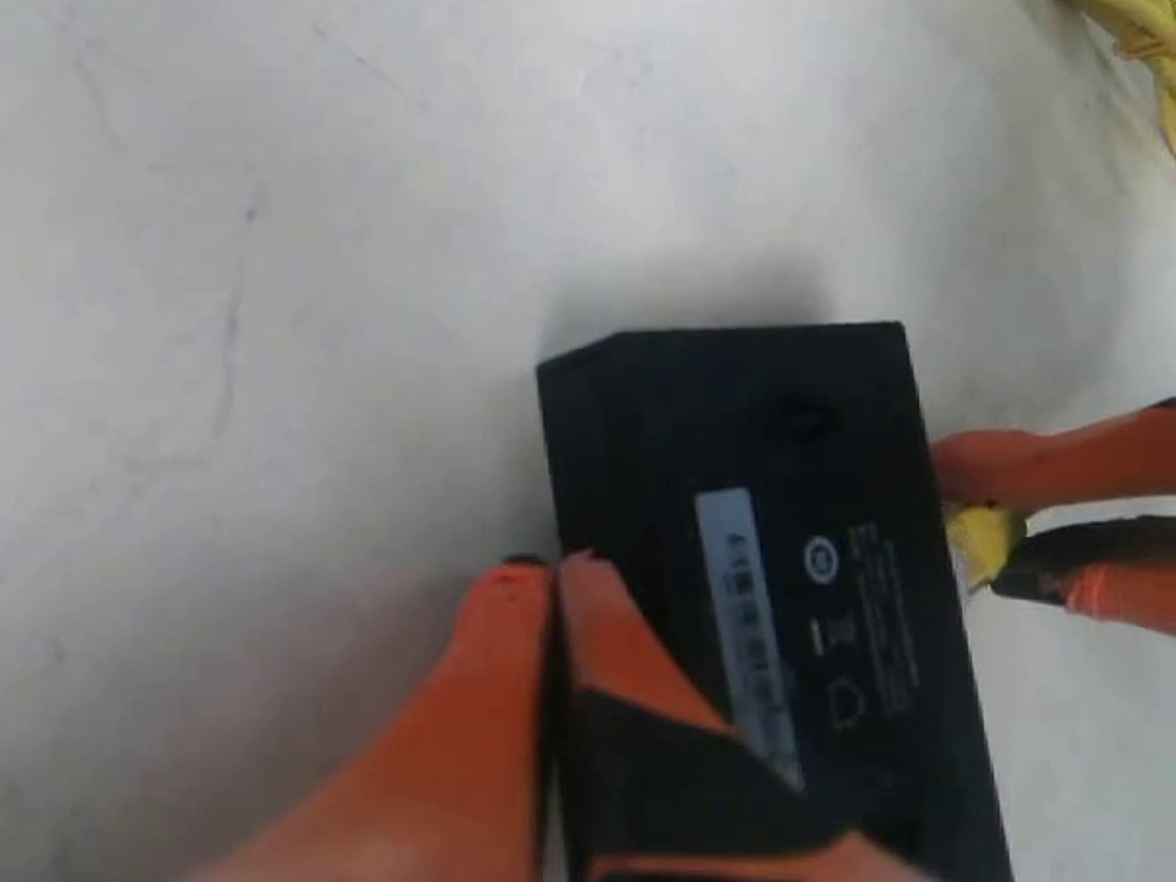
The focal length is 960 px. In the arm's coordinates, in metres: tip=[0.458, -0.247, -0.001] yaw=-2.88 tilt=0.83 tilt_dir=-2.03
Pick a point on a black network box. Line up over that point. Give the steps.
Black network box: at (747, 469)
Going straight down, the gripper lands at: (504, 622)
Gap right in the picture ≈ 0.019 m
Gap up in the picture ≈ 0.020 m
Picture right, in the arm's axes = (cos(yaw), sin(yaw)) = (cos(-2.88), sin(-2.88)) = (-0.966, -0.259)
Picture up, in the arm's axes = (-sin(yaw), cos(yaw)) = (0.259, -0.966)
Move = gap right × picture right + gap up × picture up = 0.019 × (-0.966, -0.259) + 0.020 × (0.259, -0.966) = (-0.013, -0.024) m
Goal = tip + move = (0.458, -0.247) + (-0.013, -0.024) = (0.445, -0.271) m
Distance to move = √((-0.013)² + (-0.024)²) = 0.027 m
Lined up to begin with (within 0.02 m)? 0.027 ≥ 0.02, so no
